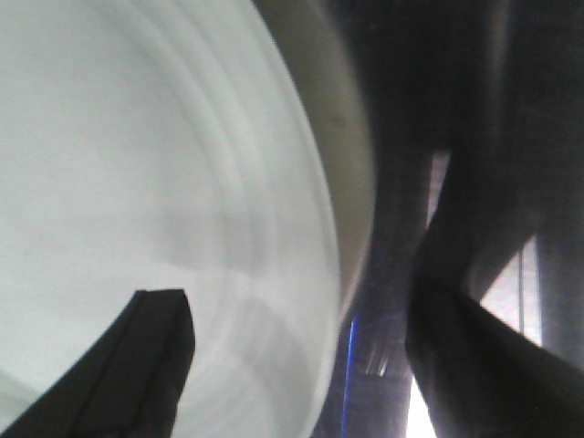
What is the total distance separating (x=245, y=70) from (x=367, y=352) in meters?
0.083

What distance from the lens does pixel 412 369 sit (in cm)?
11.0

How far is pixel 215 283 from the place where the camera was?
0.122 m

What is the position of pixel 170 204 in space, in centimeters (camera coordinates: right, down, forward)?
(-3.2, 0.0, 11.8)

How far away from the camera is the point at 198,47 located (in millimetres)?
100

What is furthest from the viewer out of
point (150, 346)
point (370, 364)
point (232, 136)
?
point (370, 364)

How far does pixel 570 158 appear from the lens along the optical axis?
0.322 feet

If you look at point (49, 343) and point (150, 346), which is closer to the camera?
point (150, 346)

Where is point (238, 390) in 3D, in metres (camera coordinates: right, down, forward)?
(-0.015, 0.054, 0.131)

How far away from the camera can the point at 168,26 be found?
100 mm

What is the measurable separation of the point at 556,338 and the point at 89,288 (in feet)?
0.416

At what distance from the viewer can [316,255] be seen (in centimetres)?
10.6

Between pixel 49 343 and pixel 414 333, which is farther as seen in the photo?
pixel 49 343

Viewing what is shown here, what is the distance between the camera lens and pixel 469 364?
85mm

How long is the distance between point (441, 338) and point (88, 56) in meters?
0.103

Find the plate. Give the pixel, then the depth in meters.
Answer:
(137, 155), 0.116 meters

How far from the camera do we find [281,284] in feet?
0.377

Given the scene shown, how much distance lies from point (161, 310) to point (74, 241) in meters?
0.051
